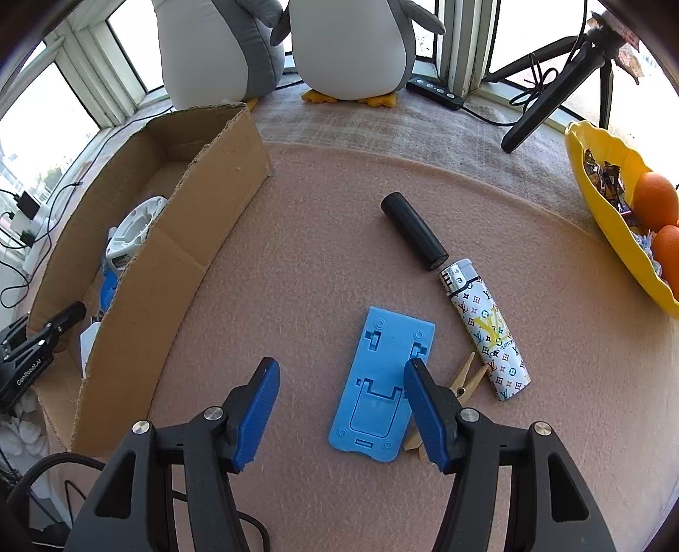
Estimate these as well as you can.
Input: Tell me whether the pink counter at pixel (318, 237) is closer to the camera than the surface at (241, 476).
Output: No.
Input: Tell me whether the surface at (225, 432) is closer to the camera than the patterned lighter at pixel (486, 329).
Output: Yes.
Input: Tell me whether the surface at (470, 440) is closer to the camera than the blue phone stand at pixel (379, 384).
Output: Yes.
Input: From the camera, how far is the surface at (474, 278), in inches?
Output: ~5.3 in.
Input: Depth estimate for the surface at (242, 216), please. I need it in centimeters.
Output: ~18.0 cm.
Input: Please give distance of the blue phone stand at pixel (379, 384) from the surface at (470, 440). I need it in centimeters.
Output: ~6.5 cm.
